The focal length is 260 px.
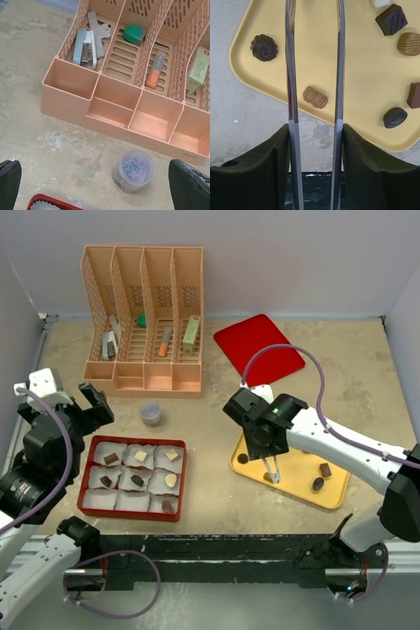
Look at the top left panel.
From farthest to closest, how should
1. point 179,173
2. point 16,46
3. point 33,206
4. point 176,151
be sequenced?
point 16,46
point 176,151
point 33,206
point 179,173

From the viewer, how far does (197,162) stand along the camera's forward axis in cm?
48.9

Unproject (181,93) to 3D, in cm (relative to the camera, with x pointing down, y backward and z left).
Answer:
(-2.1, -50.7, -15.1)

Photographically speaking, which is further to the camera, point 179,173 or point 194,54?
point 194,54

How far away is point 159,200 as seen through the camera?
17.34 inches

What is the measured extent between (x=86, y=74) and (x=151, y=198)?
0.245 metres

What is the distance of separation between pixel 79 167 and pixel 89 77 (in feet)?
0.522

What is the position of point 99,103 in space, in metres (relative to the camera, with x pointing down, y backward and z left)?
(-0.002, -0.459, 0.010)

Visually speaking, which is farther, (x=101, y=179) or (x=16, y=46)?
(x=16, y=46)

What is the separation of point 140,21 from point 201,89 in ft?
0.729

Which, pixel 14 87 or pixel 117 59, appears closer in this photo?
pixel 14 87

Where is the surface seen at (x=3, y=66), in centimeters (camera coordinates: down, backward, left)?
(-7.8, -52.2, 20.4)

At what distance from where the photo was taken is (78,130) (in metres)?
0.480

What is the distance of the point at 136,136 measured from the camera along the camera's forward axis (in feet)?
1.530

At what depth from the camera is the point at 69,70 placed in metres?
0.461

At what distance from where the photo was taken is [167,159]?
0.490 m

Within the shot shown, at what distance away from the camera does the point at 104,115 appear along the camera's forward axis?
480mm

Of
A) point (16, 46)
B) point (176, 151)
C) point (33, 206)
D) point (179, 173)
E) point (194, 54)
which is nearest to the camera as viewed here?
point (179, 173)

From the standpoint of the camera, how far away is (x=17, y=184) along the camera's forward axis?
0.140m

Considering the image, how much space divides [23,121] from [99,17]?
0.342m

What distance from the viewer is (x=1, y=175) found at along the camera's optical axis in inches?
4.70

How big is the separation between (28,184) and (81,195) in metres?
0.087

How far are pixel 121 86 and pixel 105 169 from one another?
150 mm
